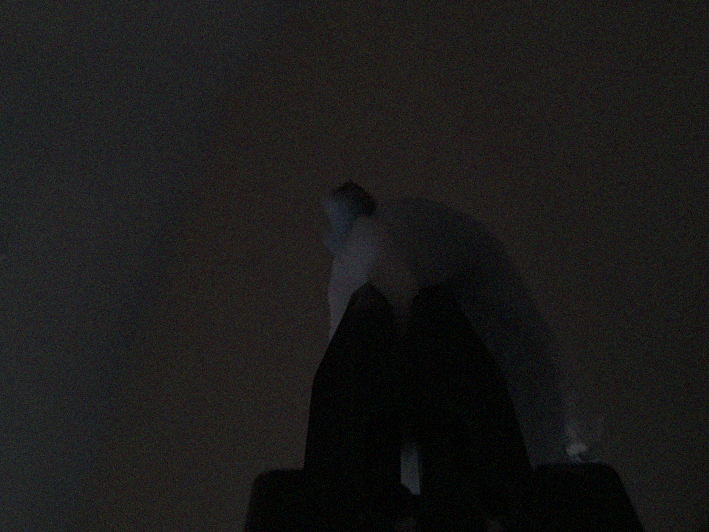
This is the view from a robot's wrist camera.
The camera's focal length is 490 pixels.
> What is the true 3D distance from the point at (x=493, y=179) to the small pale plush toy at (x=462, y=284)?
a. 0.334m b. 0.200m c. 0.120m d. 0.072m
b.
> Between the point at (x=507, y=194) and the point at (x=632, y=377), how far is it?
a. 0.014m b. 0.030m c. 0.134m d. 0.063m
c.
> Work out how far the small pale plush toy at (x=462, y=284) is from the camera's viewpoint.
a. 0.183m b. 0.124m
b.
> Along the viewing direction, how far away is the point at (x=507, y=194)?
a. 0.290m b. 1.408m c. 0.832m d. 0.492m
a.
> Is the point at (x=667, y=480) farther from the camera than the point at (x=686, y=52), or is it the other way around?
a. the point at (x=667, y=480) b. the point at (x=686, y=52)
b.
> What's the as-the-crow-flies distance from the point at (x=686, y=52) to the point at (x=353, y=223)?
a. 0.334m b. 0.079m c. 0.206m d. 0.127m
c.
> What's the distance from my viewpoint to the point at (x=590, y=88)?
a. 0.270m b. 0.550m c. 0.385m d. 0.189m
a.
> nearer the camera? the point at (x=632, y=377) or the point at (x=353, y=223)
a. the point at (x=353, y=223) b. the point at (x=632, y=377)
a.
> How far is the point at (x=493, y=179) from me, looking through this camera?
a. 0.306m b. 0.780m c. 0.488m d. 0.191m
a.
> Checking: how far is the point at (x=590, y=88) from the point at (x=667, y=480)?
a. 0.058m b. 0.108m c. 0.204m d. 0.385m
c.
